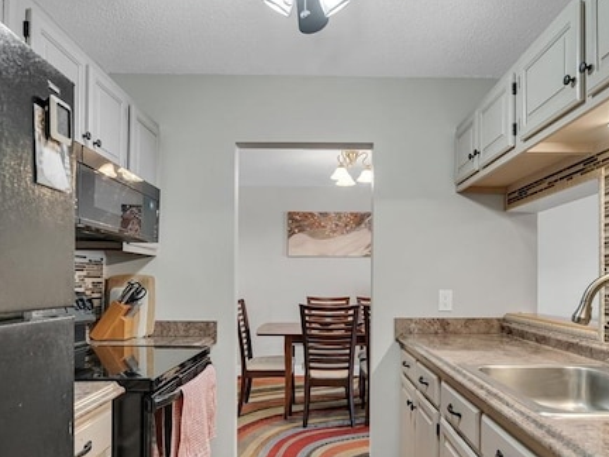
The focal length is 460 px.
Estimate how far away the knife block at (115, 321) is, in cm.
238.3
